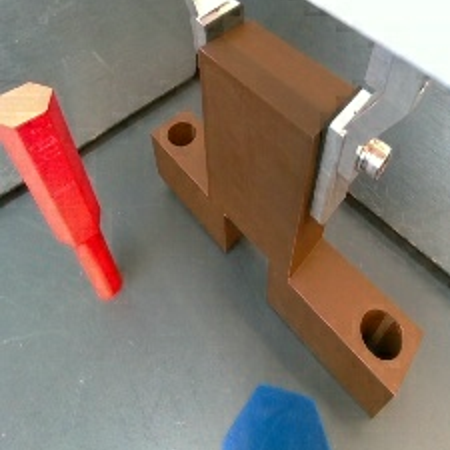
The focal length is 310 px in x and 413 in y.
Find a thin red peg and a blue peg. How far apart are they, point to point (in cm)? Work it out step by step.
Thin red peg: at (61, 183), depth: about 13.3 cm
Blue peg: at (277, 429), depth: about 6.1 cm
Gap across the image: about 9.5 cm
Depth gap = 13.3 - 6.1 = 7.2 cm
Total distance = sqrt(gap across the image^2 + depth gap^2) = sqrt(9.5^2 + 7.2^2) = 11.9 cm
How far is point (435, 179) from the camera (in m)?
0.196
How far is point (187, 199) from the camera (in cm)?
21.6
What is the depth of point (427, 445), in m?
0.150
